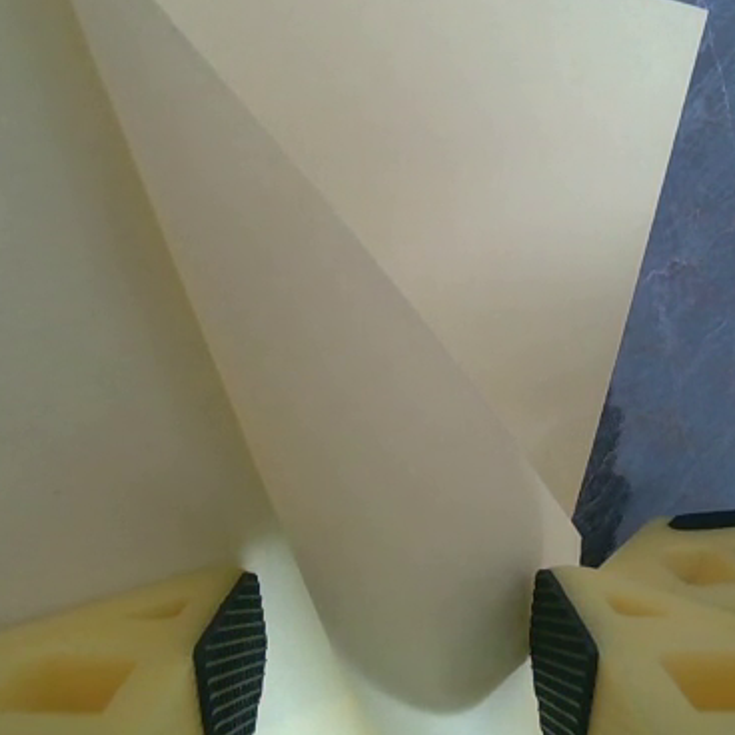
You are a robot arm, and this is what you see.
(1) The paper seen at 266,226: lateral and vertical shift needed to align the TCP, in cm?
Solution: left by 1.3 centimetres, up by 4.5 centimetres
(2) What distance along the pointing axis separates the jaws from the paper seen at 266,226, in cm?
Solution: 0.5 centimetres
